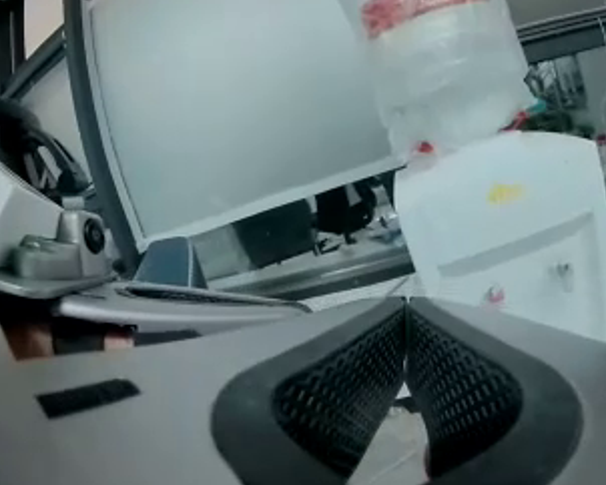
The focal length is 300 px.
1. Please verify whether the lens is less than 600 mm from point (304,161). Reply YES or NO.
NO.
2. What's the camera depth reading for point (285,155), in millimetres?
1161 mm.
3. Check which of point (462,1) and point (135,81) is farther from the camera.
Point (135,81).
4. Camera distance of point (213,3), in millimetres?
989 mm.
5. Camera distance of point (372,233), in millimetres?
1508 mm.
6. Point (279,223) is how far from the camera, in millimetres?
1585 mm.
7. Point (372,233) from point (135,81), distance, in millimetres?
1307 mm.
